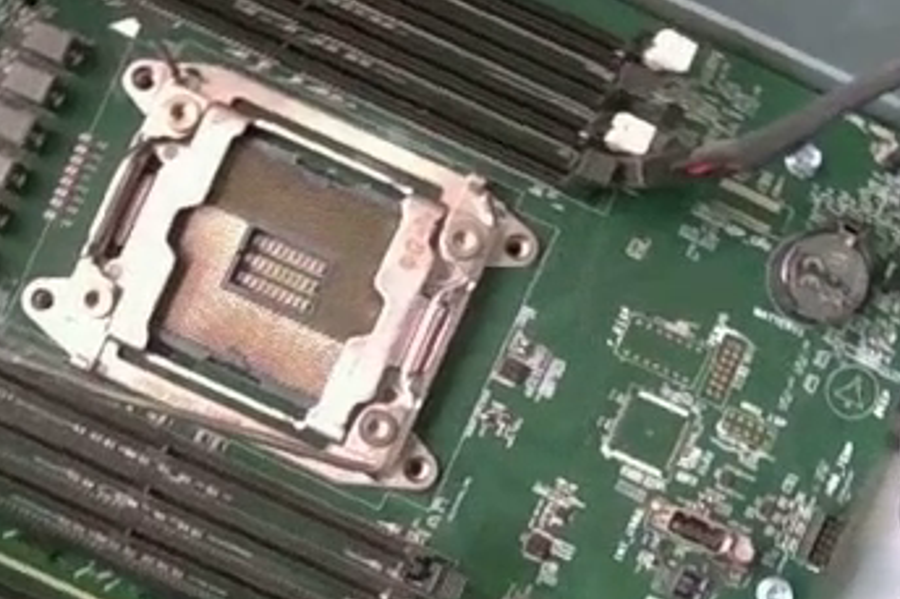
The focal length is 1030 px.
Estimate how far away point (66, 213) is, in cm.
23.7
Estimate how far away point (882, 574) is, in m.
0.245
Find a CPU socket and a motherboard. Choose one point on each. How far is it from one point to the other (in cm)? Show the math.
CPU socket: at (273, 281), depth ≈ 23.6 cm
Motherboard: at (139, 359), depth ≈ 23.6 cm
Offset across the image ≈ 3.5 cm
Depth offset = 23.6 − 23.6 = 0.0 cm
Distance = √(offset across the image² + depth offset²) = √(3.5² + 0.0²) = 3.5 cm
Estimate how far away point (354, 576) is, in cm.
23.2
